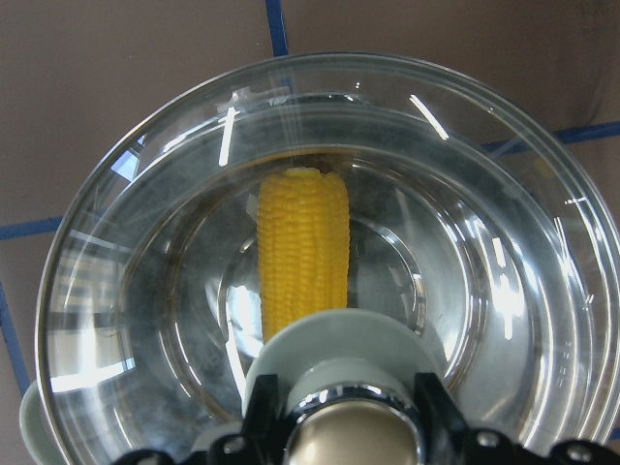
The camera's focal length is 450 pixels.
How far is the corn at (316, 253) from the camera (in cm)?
24.7
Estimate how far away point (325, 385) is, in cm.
13.2
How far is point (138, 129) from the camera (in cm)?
17.5
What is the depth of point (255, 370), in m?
0.15
